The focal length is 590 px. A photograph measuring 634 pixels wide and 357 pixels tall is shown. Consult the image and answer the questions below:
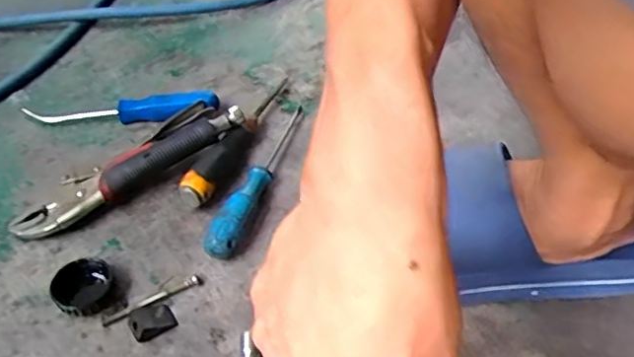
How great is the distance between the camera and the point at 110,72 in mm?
657

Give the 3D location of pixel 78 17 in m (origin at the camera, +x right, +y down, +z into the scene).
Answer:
(-0.287, -0.194, 0.704)

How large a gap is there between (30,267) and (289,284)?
1.049 feet

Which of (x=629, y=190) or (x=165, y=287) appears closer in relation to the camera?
(x=629, y=190)

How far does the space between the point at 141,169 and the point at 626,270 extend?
1.301 ft

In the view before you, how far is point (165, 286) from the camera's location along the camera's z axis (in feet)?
1.493

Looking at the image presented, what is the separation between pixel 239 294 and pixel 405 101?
0.272 m

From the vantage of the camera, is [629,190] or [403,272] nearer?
[403,272]

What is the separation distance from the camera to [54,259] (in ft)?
1.562

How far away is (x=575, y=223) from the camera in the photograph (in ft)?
1.254

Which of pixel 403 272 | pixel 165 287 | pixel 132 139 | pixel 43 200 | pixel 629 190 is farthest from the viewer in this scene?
pixel 132 139

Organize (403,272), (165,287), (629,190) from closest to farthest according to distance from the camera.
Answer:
(403,272)
(629,190)
(165,287)

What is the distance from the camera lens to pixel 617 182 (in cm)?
35.8

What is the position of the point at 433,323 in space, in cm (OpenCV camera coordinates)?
(4.3, 5.4, 21.7)

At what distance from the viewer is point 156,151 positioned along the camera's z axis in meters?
0.514

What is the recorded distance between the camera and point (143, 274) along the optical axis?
1.528 feet

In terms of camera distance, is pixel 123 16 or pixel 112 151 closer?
pixel 112 151

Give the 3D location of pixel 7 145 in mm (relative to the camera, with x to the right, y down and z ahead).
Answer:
(-301, -32, 570)

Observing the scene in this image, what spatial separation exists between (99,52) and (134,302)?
368 mm

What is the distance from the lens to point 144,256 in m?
0.478

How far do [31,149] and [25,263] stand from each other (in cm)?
13.8

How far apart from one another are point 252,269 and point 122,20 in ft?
1.348

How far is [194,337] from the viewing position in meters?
0.428
